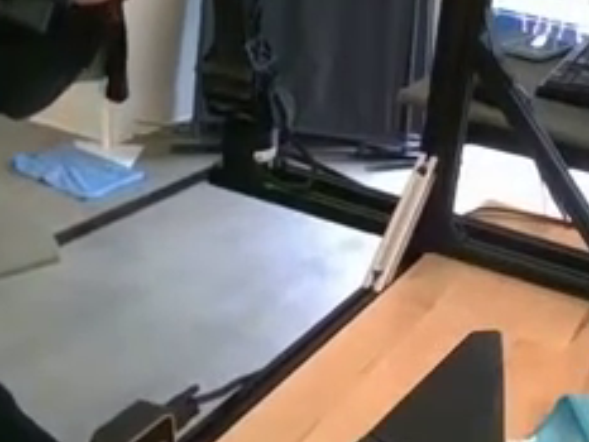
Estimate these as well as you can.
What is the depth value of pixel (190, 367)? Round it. Approximately 84in.
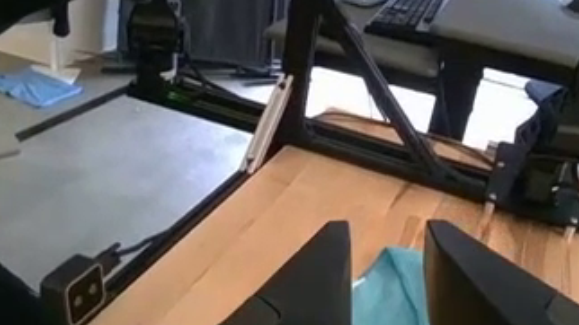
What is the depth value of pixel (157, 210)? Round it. Approximately 86in.
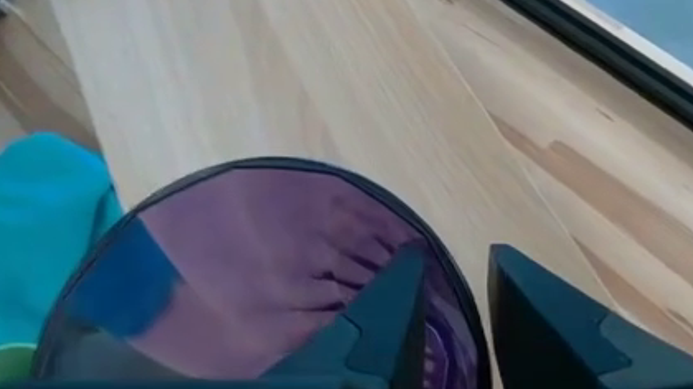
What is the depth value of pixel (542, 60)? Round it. Approximately 18in.
